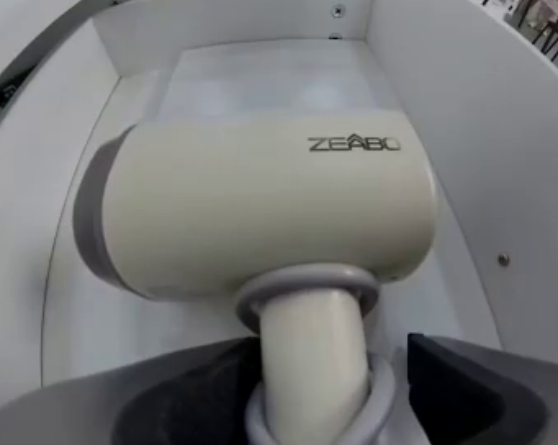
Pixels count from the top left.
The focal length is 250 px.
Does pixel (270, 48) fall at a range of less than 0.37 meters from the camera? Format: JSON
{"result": true}

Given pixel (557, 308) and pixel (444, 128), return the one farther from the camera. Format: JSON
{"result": "pixel (444, 128)"}

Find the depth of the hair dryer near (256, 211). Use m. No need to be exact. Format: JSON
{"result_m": 0.07}

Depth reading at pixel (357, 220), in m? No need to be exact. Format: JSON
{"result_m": 0.06}

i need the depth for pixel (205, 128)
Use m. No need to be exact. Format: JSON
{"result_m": 0.07}

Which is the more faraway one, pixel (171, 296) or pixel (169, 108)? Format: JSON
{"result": "pixel (169, 108)"}

